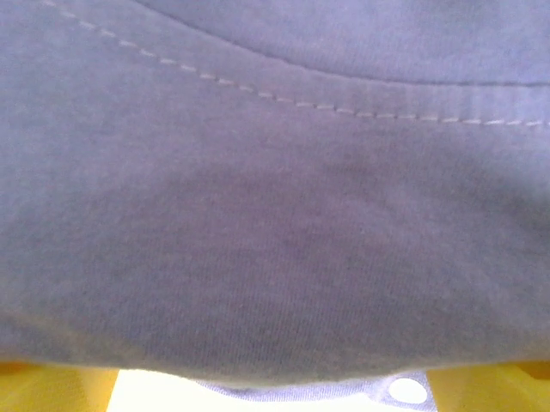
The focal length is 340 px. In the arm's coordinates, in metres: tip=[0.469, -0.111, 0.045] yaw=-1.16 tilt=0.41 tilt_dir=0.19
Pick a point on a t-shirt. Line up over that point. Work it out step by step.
T-shirt: pixel (266, 192)
Spot straight below the gripper: (272, 332)
Offset right in the image ~ -0.002 m
Offset up in the image ~ 0.039 m
Image right, in the arm's axes = (cos(yaw), sin(yaw)) = (cos(-1.16), sin(-1.16)) = (0.399, -0.917)
Image up, in the arm's axes = (-sin(yaw), cos(yaw)) = (0.917, 0.399)
Move = offset right * image right + offset up * image up = -0.002 * (0.399, -0.917) + 0.039 * (0.917, 0.399) = (0.035, 0.017) m
Target = tip + move = (0.469, -0.111) + (0.035, 0.017) = (0.504, -0.094) m
Length of the move = sqrt(0.035**2 + 0.017**2) = 0.039 m
Lined up before the move (within 0.02 m)? 0.039 >= 0.02, so no
